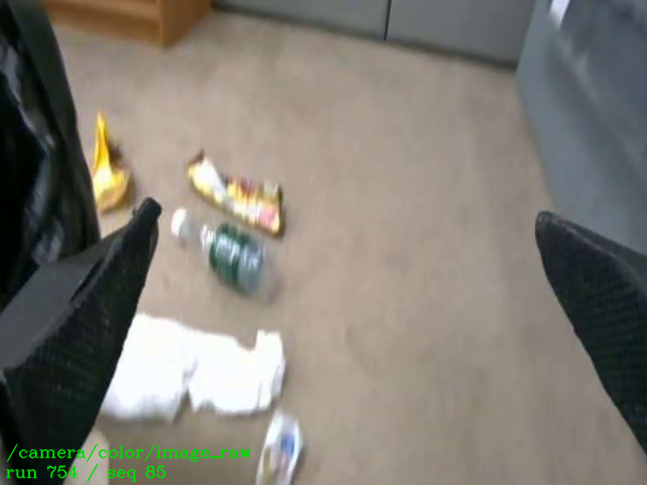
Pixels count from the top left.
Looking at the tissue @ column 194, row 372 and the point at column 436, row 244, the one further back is the point at column 436, row 244.
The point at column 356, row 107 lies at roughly 100.4 cm from the camera.
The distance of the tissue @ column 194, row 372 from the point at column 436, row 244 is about 41.4 cm.
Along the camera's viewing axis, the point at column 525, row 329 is 61.4 cm out.
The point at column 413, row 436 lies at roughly 49.5 cm from the camera.
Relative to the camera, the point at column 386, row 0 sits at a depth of 125.0 cm.
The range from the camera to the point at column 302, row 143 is 88.8 cm.
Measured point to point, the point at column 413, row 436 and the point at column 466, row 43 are 102.9 cm apart.
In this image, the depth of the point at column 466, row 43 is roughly 126.5 cm.
